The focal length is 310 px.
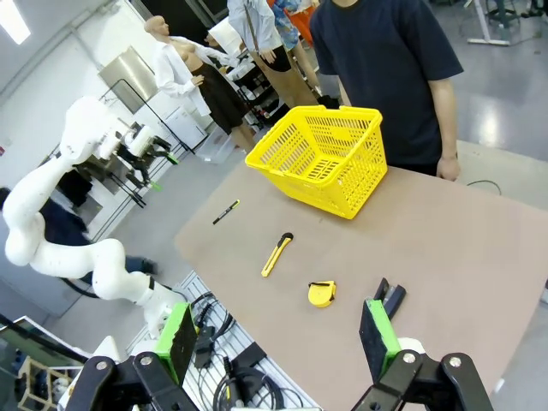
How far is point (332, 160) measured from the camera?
3.219 ft

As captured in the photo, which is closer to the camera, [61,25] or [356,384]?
[356,384]

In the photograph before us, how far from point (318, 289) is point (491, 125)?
1959 millimetres

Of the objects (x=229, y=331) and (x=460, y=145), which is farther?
(x=460, y=145)

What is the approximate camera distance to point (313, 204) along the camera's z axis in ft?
2.856

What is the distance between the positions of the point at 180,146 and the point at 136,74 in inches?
49.98

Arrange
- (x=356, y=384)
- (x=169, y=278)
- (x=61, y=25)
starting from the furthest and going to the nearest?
(x=61, y=25)
(x=169, y=278)
(x=356, y=384)

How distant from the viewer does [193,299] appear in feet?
3.759

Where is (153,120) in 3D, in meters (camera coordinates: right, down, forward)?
(-1.754, -1.356, 4.173)

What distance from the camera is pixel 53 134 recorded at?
11.160 ft

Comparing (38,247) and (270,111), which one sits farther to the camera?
(270,111)

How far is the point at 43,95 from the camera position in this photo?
3.158 metres

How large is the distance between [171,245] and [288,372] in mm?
2611

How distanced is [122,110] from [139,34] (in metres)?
1.141

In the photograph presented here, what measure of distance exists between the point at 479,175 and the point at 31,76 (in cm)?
499.2

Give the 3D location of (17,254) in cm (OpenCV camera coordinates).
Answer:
(-80.5, 13.0, 73.2)

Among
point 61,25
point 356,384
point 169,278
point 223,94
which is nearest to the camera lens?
point 356,384

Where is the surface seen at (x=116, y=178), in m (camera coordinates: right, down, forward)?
(-2.260, -0.497, 4.045)

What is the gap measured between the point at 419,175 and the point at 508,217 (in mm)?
270

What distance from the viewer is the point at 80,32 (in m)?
3.160

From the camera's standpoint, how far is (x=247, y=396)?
30.06 inches

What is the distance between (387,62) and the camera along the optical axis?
742 mm

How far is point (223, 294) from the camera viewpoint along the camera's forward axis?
0.882 metres
